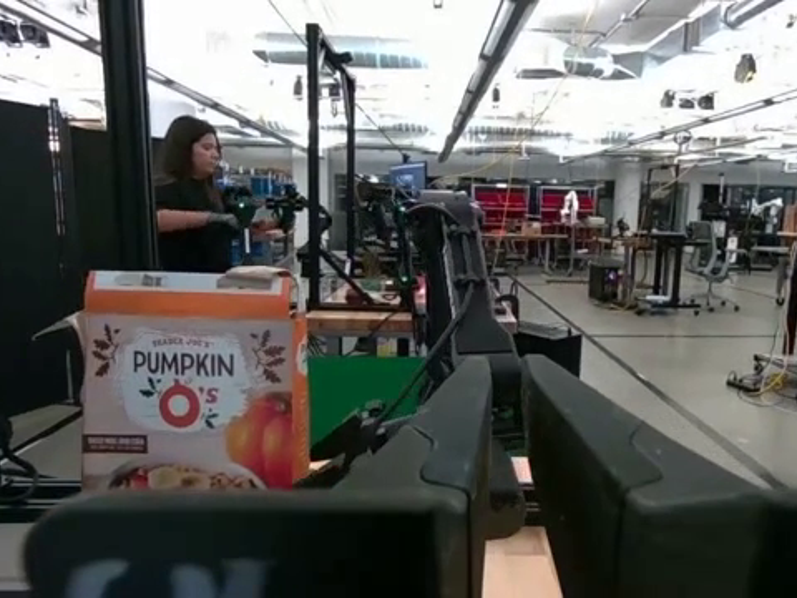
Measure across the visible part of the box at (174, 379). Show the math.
Physical size ≈ 19.9 cm
Endpoints: (85, 380), (305, 378)
Size in pixels = √((305 - 85)² + (380 - 378)²) = 220 px
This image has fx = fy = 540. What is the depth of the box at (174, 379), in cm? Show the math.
Distance from the camera = focal length × physical size / size in pixels = 540 × 19.9 / 220 = 48.8 cm
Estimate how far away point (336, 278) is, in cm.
229.9
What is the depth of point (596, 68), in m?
5.091
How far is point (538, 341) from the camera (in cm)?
278.5
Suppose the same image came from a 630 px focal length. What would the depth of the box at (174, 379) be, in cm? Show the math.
Distance from the camera = focal length × physical size / size in pixels = 630 × 19.9 / 220 = 57.0 cm
